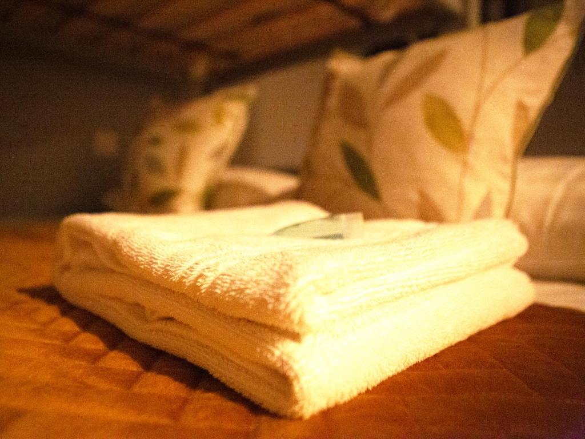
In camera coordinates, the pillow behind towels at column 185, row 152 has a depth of 1090 mm.
